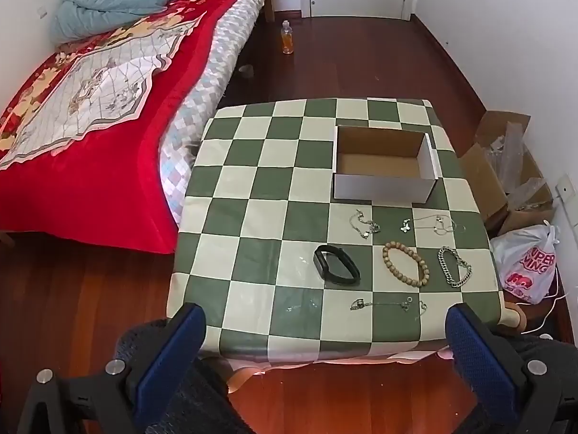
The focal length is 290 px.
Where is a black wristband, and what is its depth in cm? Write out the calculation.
Location: (320, 260)
Opposite edges: (313, 258), (359, 273)
Apparent size = √((359 − 313)² + (273 − 258)²) = 48 px
Real size ≈ 7.4 cm
Distance = focal length × real size / apparent size = 290 × 7.4 / 48 = 44.7 cm
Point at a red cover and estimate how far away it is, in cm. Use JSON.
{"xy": [95, 191], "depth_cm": 55.7}
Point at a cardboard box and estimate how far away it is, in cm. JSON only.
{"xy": [375, 163], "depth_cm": 56.2}
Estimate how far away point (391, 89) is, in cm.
142.2
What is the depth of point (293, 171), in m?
0.555
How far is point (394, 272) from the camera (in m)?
0.443
